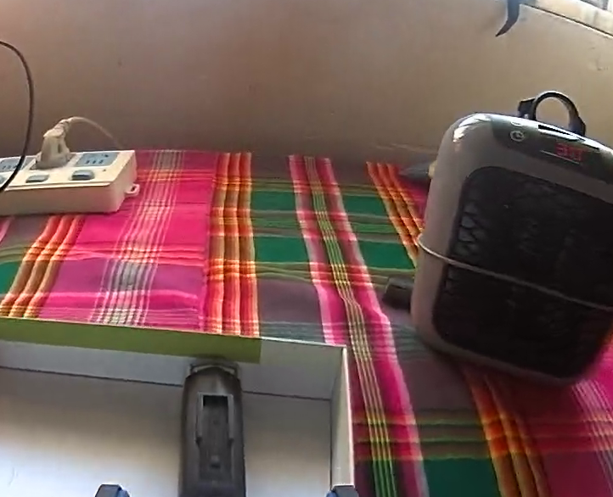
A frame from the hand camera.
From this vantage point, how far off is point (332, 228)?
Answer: Its depth is about 393 mm.
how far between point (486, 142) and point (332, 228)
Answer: 183 mm
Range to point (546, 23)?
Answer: Estimated at 464 mm.
